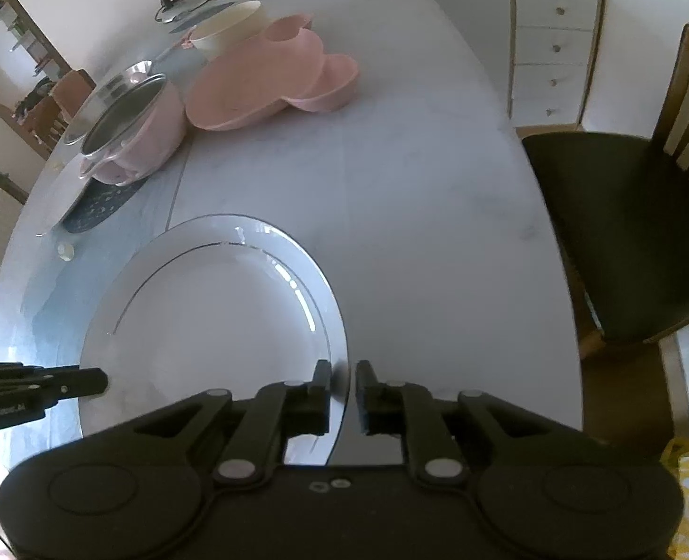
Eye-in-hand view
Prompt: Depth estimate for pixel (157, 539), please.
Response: Roughly 3.4 centimeters.

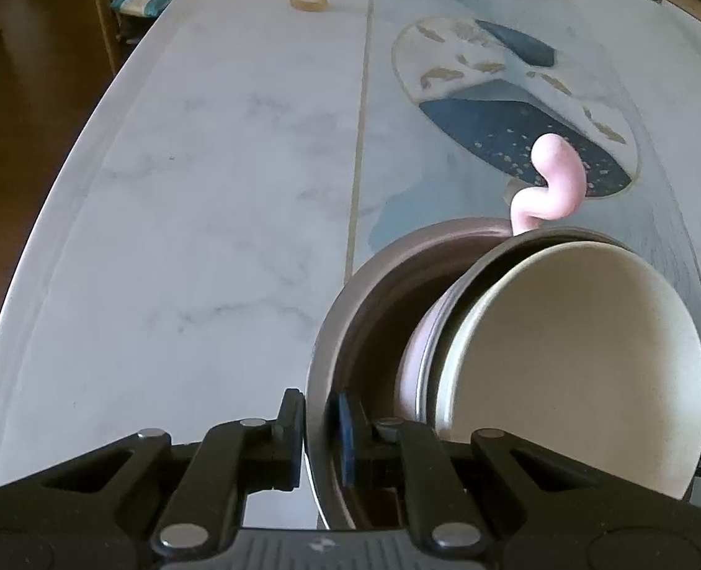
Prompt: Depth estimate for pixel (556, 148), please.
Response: Roughly 15.6 centimeters.

